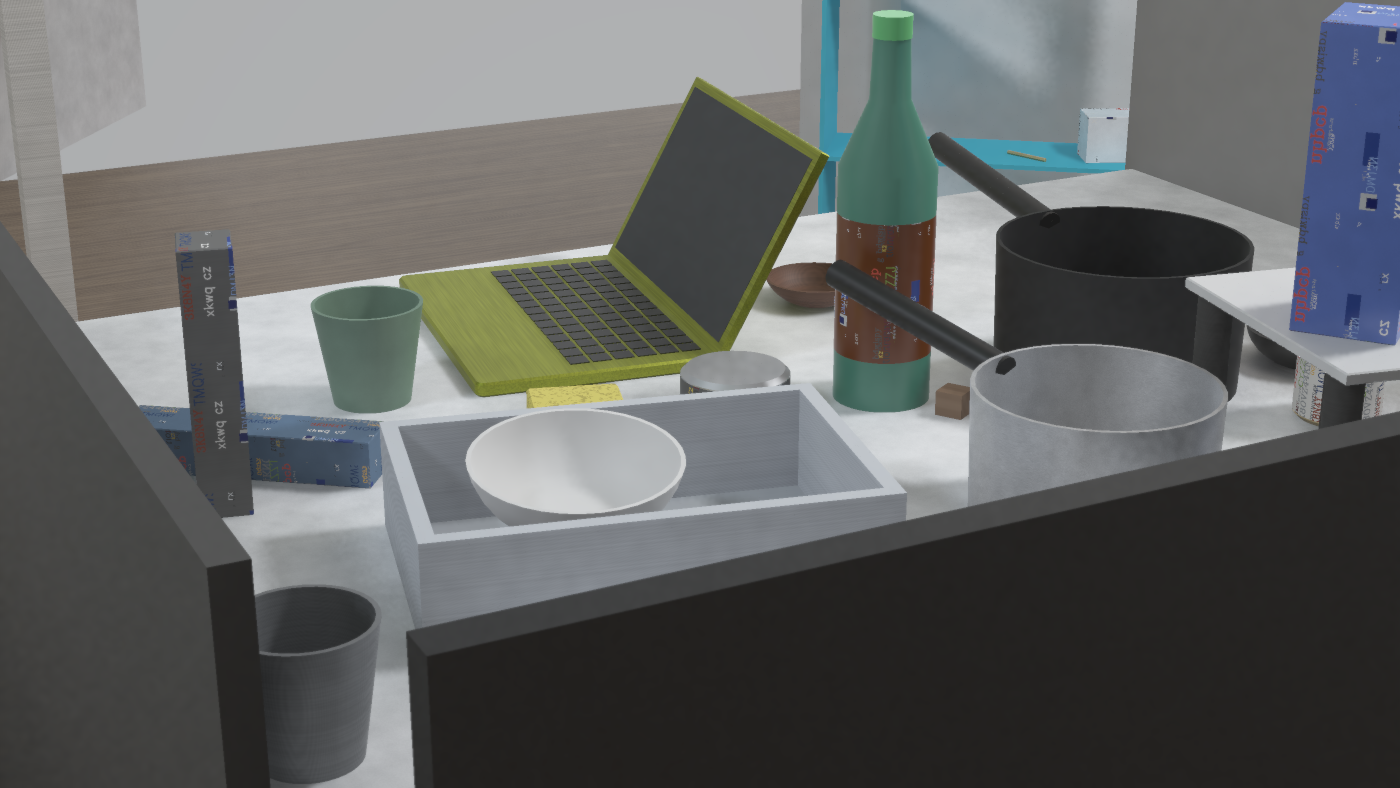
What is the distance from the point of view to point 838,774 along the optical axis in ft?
2.594

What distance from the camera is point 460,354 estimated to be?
1.717 m

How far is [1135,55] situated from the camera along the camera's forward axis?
7.501 feet

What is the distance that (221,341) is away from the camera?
139.8 cm

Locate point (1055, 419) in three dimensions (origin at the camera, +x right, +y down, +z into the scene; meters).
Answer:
(0.254, 0.018, 1.505)

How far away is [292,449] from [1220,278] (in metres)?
0.662

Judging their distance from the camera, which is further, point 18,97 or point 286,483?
point 18,97

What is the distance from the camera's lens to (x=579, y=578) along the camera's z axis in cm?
125.7

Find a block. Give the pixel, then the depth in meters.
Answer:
[952,401], 1.612 meters

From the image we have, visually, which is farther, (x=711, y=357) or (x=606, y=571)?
(x=711, y=357)

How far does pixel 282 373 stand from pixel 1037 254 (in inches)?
24.68

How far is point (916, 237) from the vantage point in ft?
5.196

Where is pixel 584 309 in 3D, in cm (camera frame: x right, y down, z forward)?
(-10.0, -7.3, 182.3)

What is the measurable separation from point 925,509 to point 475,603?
35.9cm

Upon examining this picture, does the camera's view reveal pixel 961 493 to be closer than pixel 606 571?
No

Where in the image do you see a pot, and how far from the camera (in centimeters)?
(1059, 399), 150.0 centimeters

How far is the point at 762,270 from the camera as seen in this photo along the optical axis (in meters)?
1.701

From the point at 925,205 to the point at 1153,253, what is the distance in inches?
10.70

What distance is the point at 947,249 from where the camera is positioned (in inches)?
80.14
